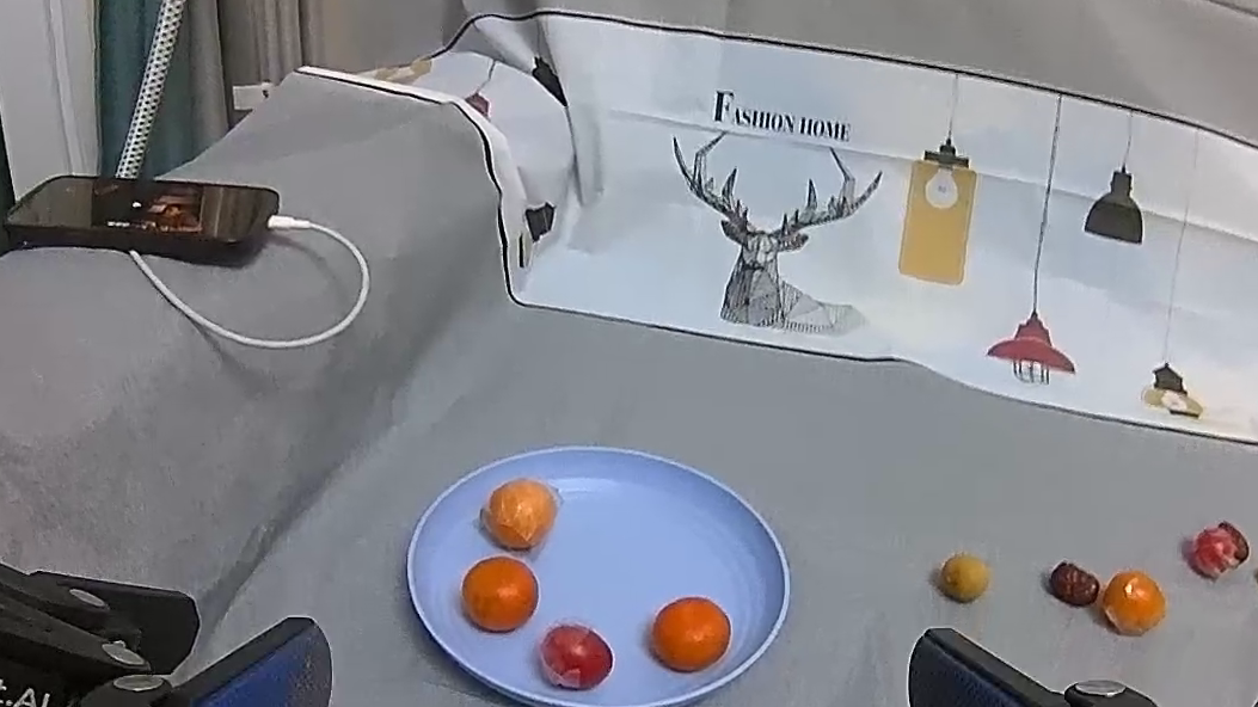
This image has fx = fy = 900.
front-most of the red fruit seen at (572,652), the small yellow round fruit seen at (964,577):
the red fruit
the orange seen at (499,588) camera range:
434 mm
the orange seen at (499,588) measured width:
38 mm
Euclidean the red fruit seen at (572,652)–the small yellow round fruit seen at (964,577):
231 mm
